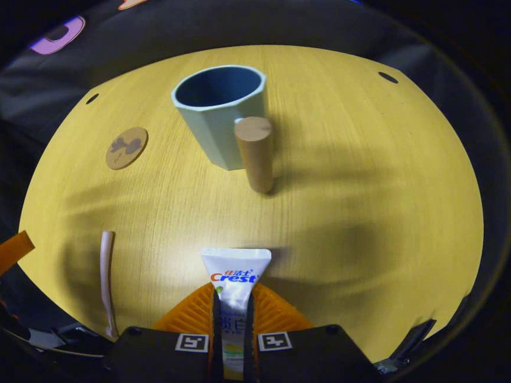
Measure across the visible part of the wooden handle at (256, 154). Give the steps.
Real span ≈ 1.9 cm
Edge pixels: (240, 155), (272, 154)
Span in pixels = √((272 - 240)² + (155 - 154)²) = 32 px
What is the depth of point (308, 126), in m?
0.205
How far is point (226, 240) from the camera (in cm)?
18.3
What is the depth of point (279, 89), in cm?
23.6
